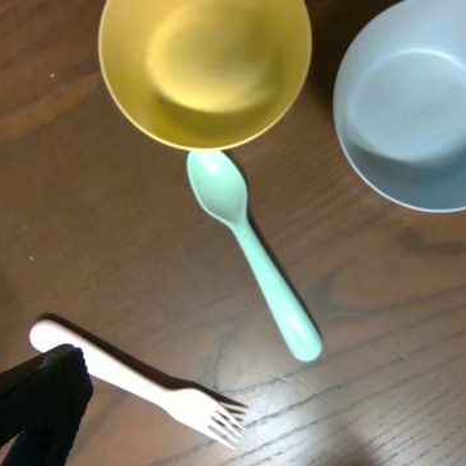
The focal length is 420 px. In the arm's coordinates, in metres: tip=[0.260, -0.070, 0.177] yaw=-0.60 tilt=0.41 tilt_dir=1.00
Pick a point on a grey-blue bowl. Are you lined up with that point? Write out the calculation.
Grey-blue bowl: at (440, 105)
Spot straight below the gripper: (287, 276)
Offset right in the picture ≈ 0.100 m
Offset up in the picture ≈ 0.114 m
Picture right, in the arm's axes = (cos(yaw), sin(yaw)) = (cos(-0.60), sin(-0.60)) = (0.825, -0.565)
Picture up, in the arm's axes = (-sin(yaw), cos(yaw)) = (0.565, 0.825)
Move = offset right × picture right + offset up × picture up = 0.100 × (0.825, -0.565) + 0.114 × (0.565, 0.825) = (0.147, 0.038) m
Target = tip + move = (0.260, -0.070) + (0.147, 0.038) = (0.407, -0.032) m
Length of the move = √(0.147² + 0.038²) = 0.152 m
Lined up (within 0.02 m)? 0.152 ≥ 0.02, so no
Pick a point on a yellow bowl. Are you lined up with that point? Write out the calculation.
Yellow bowl: at (206, 67)
Spot straight below the gripper: (287, 276)
Offset right in the picture ≈ -0.053 m
Offset up in the picture ≈ 0.138 m
Picture right, in the arm's axes = (cos(yaw), sin(yaw)) = (cos(-0.60), sin(-0.60)) = (0.825, -0.565)
Picture up, in the arm's axes = (-sin(yaw), cos(yaw)) = (0.565, 0.825)
Move = offset right × picture right + offset up × picture up = -0.053 × (0.825, -0.565) + 0.138 × (0.565, 0.825) = (0.034, 0.144) m
Target = tip + move = (0.260, -0.070) + (0.034, 0.144) = (0.294, 0.074) m
Length of the move = √(0.034² + 0.144²) = 0.148 m
Lined up (within 0.02 m)? 0.148 ≥ 0.02, so no
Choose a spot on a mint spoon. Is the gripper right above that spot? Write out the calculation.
Mint spoon: at (254, 259)
Spot straight below the gripper: (287, 276)
Offset right in the picture ≈ -0.022 m
Offset up in the picture ≈ 0.012 m
Picture right, in the arm's axes = (cos(yaw), sin(yaw)) = (cos(-0.60), sin(-0.60)) = (0.825, -0.565)
Picture up, in the arm's axes = (-sin(yaw), cos(yaw)) = (0.565, 0.825)
Move = offset right × picture right + offset up × picture up = -0.022 × (0.825, -0.565) + 0.012 × (0.565, 0.825) = (-0.011, 0.022) m
Target = tip + move = (0.260, -0.070) + (-0.011, 0.022) = (0.249, -0.048) m
Length of the move = √((-0.011)² + 0.022²) = 0.025 m
Lined up (within 0.02 m)? 0.025 ≥ 0.02, so no
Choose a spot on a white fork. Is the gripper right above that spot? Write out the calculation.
White fork: at (143, 381)
Spot straight below the gripper: (287, 276)
Offset right in the picture ≈ -0.099 m
Offset up in the picture ≈ -0.074 m
Picture right, in the arm's axes = (cos(yaw), sin(yaw)) = (cos(-0.60), sin(-0.60)) = (0.825, -0.565)
Picture up, in the arm's axes = (-sin(yaw), cos(yaw)) = (0.565, 0.825)
Move = offset right × picture right + offset up × picture up = -0.099 × (0.825, -0.565) + (-0.074) × (0.565, 0.825) = (-0.123, -0.005) m
Target = tip + move = (0.260, -0.070) + (-0.123, -0.005) = (0.137, -0.075) m
Length of the move = √((-0.123)² + (-0.005)²) = 0.123 m
Lined up (within 0.02 m)? 0.123 ≥ 0.02, so no
